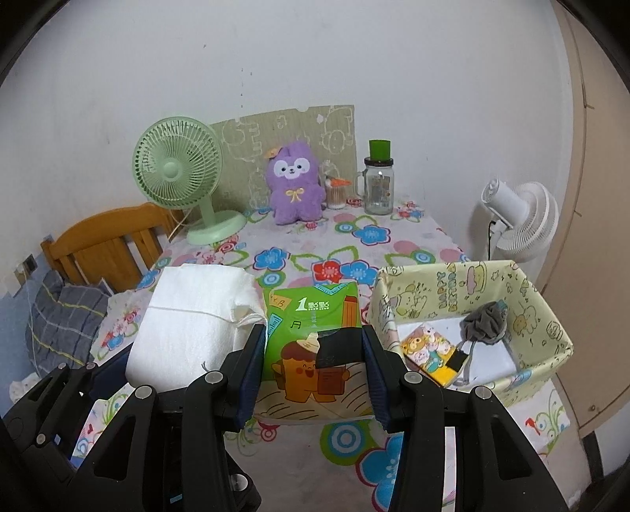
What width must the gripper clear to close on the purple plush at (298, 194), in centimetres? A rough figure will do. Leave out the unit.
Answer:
12
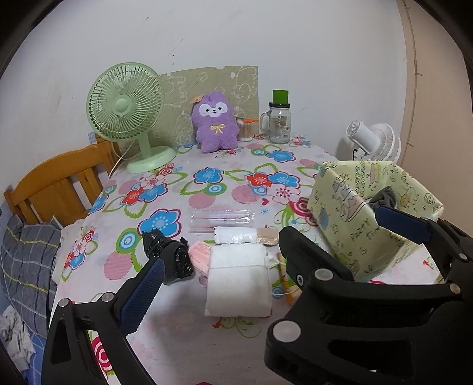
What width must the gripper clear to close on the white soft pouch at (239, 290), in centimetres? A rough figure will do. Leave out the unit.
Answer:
7
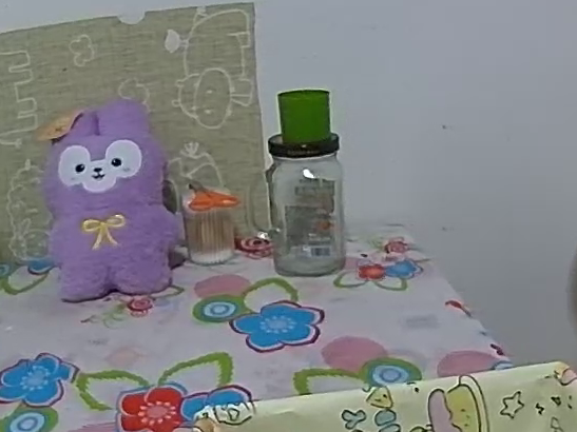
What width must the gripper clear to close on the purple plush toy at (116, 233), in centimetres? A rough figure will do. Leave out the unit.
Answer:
12
